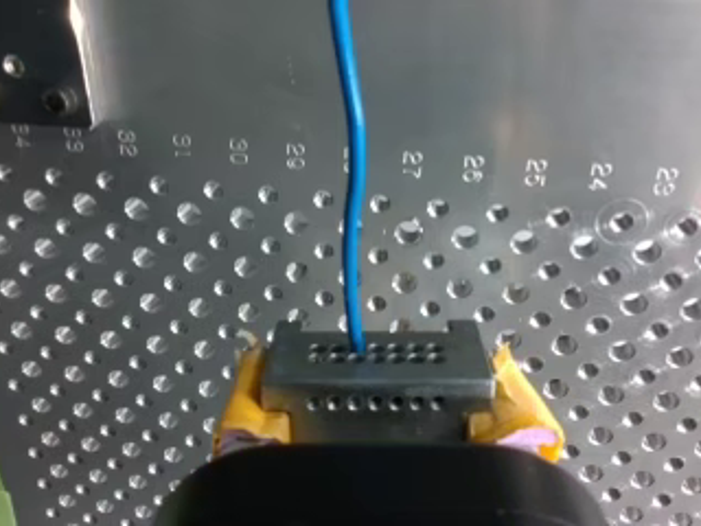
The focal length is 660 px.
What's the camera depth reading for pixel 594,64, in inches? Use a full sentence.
From the viewpoint of this photo, pixel 594,64 is 7.7 inches away.
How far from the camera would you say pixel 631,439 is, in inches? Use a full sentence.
The photo places pixel 631,439 at a depth of 10.0 inches.
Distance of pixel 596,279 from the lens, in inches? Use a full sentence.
Seen from the camera, pixel 596,279 lies at a depth of 8.9 inches.
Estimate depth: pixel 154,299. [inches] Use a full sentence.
Along the camera's viewing axis, pixel 154,299 is 10.4 inches out.
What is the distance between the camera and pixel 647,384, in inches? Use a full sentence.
The depth of pixel 647,384 is 9.5 inches.
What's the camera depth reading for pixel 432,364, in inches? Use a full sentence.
Measured from the camera, pixel 432,364 is 4.7 inches away.
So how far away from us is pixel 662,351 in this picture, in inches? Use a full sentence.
The depth of pixel 662,351 is 9.3 inches.
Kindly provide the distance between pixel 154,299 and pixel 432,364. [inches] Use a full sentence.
The segment joining pixel 154,299 and pixel 432,364 has a length of 6.8 inches.
